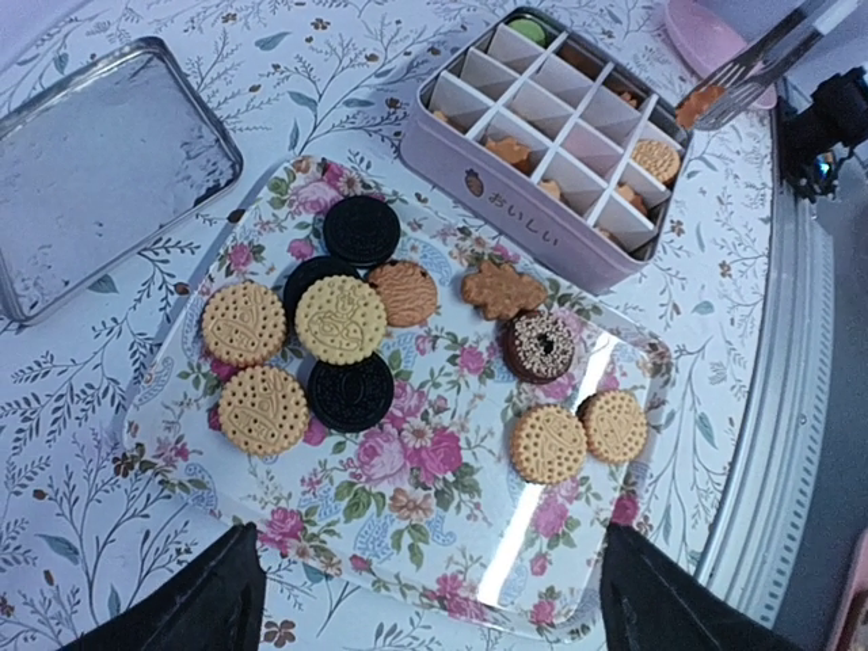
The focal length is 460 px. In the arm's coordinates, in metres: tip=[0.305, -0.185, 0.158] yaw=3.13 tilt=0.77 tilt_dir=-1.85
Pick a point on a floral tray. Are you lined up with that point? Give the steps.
Floral tray: pixel (414, 507)
Spot straight below the gripper: (364, 496)
Offset right in the picture ≈ 0.027 m
Offset up in the picture ≈ -0.006 m
Picture right, in the arm's axes = (cos(yaw), sin(yaw)) = (cos(3.13), sin(3.13)) = (-1.000, 0.012)
Picture up, in the arm's axes = (-sin(yaw), cos(yaw)) = (-0.012, -1.000)
Move = offset right × picture right + offset up × picture up = 0.027 × (-1.000, 0.012) + (-0.006) × (-0.012, -1.000) = (-0.027, 0.006) m
New position = tip + move = (0.305, -0.185) + (-0.027, 0.006) = (0.278, -0.179) m
Length of the move = √((-0.027)² + 0.006²) = 0.028 m
Lined up (within 0.02 m)? 0.028 ≥ 0.02, so no
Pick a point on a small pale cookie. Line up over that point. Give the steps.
Small pale cookie: pixel (242, 319)
Spot straight below the gripper: (364, 496)
Offset right in the picture ≈ -0.070 m
Offset up in the picture ≈ 0.092 m
Picture right, in the arm's axes = (cos(yaw), sin(yaw)) = (cos(3.13), sin(3.13)) = (-1.000, 0.012)
Picture up, in the arm's axes = (-sin(yaw), cos(yaw)) = (-0.012, -1.000)
Move = offset right × picture right + offset up × picture up = -0.070 × (-1.000, 0.012) + 0.092 × (-0.012, -1.000) = (0.069, -0.093) m
New position = tip + move = (0.305, -0.185) + (0.069, -0.093) = (0.374, -0.278) m
Length of the move = √(0.069² + (-0.093)²) = 0.116 m
Lined up before moving (within 0.02 m)? 0.116 ≥ 0.02, so no
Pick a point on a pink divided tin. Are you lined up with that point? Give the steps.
Pink divided tin: pixel (556, 95)
Spot straight below the gripper: (364, 496)
Offset right in the picture ≈ 0.130 m
Offset up in the picture ≈ 0.279 m
Picture right, in the arm's axes = (cos(yaw), sin(yaw)) = (cos(3.13), sin(3.13)) = (-1.000, 0.012)
Picture up, in the arm's axes = (-sin(yaw), cos(yaw)) = (-0.012, -1.000)
Move = offset right × picture right + offset up × picture up = 0.130 × (-1.000, 0.012) + 0.279 × (-0.012, -1.000) = (-0.133, -0.277) m
New position = tip + move = (0.305, -0.185) + (-0.133, -0.277) = (0.172, -0.462) m
Length of the move = √((-0.133)² + (-0.277)²) = 0.307 m
Lined up (within 0.02 m)? 0.307 ≥ 0.02, so no
